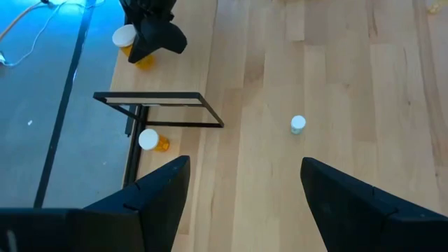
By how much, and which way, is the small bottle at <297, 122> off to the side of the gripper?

12.8 cm right.

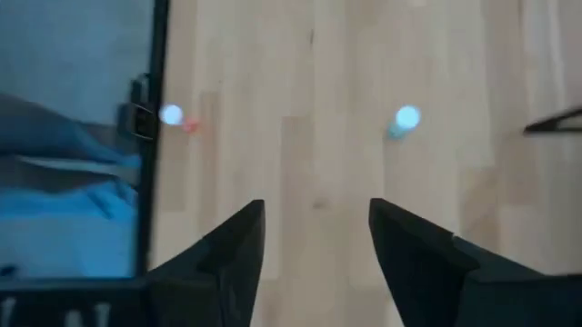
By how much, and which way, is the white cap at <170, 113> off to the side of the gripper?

16.9 cm left.

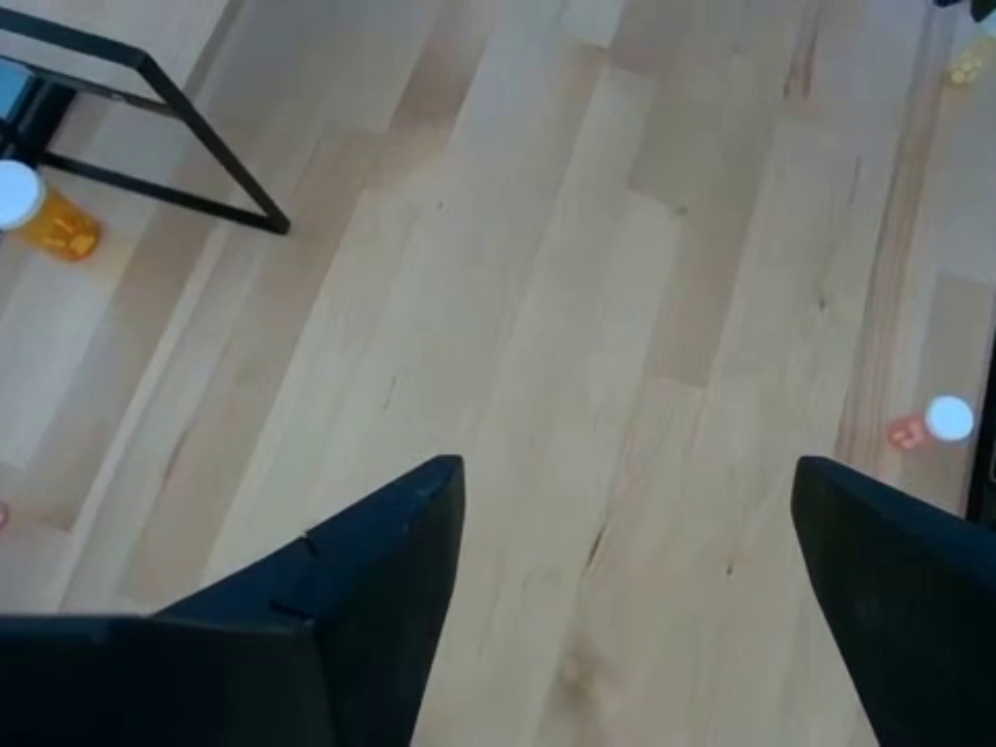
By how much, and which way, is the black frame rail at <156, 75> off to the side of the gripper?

21.1 cm left.

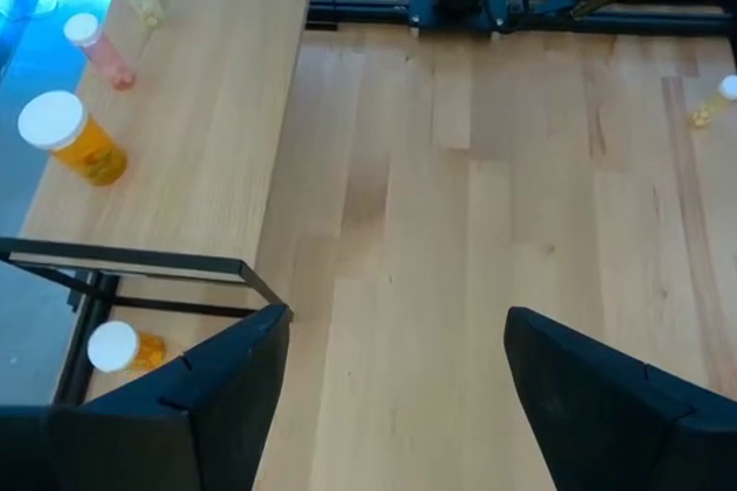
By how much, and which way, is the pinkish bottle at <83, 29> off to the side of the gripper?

23.0 cm left.

